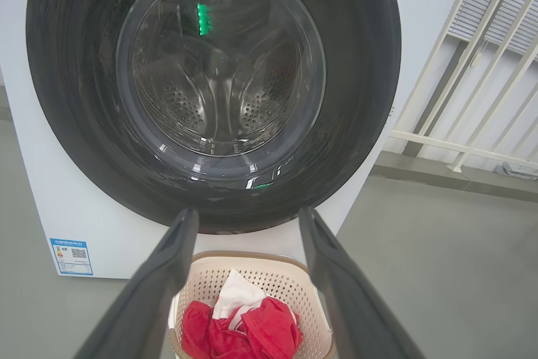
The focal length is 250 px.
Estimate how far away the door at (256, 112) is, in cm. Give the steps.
True size ~ 48.8 cm
Endpoints: (44, 112), (388, 112)
Size in pixels = 388 - 44 = 344 px
Distance = focal length * true size / size in pixels = 250 * 48.8 / 344 = 35.5 cm
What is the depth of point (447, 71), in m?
1.23
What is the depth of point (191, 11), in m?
0.34
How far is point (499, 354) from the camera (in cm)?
69.2
